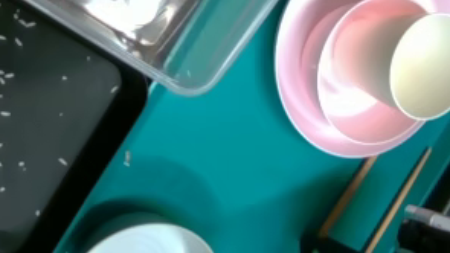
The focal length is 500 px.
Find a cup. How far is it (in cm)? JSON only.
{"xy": [400, 51], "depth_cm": 34.0}
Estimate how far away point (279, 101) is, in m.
0.421
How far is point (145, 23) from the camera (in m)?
0.362
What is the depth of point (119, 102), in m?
0.372
